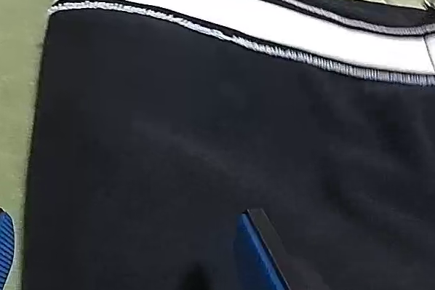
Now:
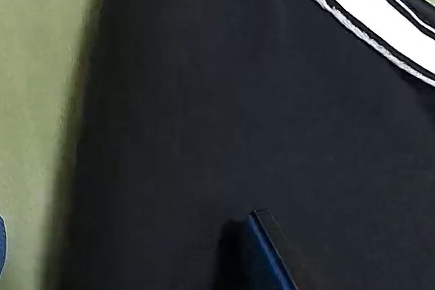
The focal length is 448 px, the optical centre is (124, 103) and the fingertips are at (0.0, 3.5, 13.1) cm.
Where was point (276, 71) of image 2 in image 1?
[200, 106]
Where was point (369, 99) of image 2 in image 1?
[309, 107]
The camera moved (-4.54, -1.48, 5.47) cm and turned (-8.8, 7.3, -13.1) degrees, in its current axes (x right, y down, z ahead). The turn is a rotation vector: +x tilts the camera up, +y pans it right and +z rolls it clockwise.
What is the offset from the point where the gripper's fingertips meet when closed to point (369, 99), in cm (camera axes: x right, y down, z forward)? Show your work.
Same point in image 1: (309, 107)
Lens distortion: too large to triangulate
Depth by eye ≈ 18.0 cm
Right of the camera ≈ 11.0 cm
Down from the camera ≈ -0.2 cm
Offset = (right, down, depth) - fingertips = (11.0, -0.2, 18.0) - (0.0, 3.5, 13.1) = (11.0, -3.7, 4.9) cm
Is that point where the fingertips would close? no
